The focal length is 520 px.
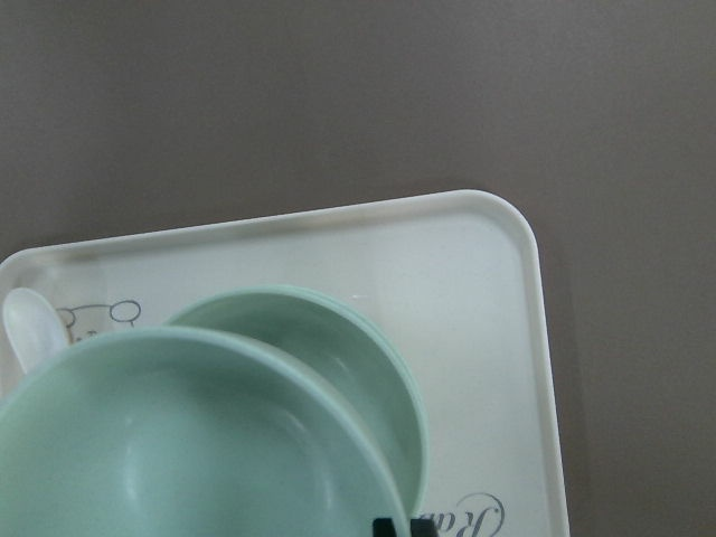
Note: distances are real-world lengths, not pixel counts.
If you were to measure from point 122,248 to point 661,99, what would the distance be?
0.29 meters

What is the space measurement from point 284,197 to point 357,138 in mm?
50

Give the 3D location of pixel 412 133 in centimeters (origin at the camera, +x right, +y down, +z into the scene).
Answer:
(2.7, -6.9, 26.8)

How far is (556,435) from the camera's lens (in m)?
0.26

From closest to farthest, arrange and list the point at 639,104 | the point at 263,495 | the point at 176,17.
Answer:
the point at 263,495 < the point at 639,104 < the point at 176,17

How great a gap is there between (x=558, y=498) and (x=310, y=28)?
0.28m

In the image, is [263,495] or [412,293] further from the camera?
[412,293]

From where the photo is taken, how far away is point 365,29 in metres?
0.27

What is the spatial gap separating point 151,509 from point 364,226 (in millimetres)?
159

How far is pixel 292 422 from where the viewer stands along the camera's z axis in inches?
8.21

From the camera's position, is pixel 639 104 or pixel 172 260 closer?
pixel 639 104

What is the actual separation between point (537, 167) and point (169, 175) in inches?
7.76

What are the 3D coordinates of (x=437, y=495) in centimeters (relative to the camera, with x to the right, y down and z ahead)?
(4.2, 12.1, 27.3)

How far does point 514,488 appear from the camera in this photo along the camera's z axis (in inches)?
10.52

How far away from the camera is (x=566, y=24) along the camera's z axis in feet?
0.83

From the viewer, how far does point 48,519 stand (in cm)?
18.7

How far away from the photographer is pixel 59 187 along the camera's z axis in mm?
298

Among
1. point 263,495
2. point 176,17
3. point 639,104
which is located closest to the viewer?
point 263,495

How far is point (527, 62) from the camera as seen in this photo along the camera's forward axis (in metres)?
0.26

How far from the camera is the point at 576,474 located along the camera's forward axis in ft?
0.86

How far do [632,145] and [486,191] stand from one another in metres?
0.07

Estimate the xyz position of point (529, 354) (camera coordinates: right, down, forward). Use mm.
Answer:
(86, 44, 263)
